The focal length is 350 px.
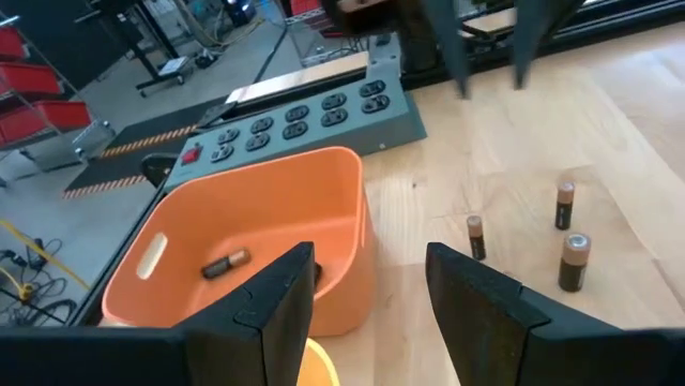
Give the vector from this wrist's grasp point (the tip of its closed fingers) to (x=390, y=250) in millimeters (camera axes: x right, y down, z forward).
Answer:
(28, 27, 191)

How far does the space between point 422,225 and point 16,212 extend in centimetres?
389.6

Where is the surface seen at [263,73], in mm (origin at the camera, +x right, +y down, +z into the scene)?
(-774, -1165, 3279)

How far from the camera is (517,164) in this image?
320mm

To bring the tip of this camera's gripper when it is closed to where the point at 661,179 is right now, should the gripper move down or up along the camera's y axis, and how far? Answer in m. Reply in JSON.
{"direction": "up", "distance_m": 0.032}

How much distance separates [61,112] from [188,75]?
1373mm

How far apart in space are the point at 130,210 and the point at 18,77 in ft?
5.776

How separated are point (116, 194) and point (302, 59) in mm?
1709

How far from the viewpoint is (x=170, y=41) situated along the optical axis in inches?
178.94

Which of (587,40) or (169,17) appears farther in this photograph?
(169,17)

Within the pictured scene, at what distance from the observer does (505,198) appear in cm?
29.8

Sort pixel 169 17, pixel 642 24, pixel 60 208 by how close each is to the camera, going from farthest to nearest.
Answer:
pixel 169 17 → pixel 60 208 → pixel 642 24

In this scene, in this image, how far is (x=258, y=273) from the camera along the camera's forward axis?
7.9 cm

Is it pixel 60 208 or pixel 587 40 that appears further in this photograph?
pixel 60 208

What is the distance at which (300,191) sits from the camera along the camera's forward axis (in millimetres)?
327

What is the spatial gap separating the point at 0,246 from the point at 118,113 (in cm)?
188.4

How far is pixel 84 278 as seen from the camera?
193.5 cm

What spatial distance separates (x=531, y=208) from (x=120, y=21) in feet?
16.937

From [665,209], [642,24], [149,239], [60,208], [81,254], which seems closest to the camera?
[665,209]

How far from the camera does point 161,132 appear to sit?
10.133 ft

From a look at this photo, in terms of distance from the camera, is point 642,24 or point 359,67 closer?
point 642,24

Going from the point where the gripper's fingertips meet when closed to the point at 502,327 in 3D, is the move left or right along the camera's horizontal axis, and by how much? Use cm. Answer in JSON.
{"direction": "right", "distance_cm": 2.0}

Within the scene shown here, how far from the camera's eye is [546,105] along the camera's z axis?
36.3 centimetres

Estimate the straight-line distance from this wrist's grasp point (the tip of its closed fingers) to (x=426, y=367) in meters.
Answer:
0.153

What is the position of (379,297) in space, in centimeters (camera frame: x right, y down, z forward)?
(2.7, 7.9, 27.2)

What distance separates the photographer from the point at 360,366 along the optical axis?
0.239 m

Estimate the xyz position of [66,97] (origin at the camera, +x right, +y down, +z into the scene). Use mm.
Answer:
(-2615, -933, 3218)
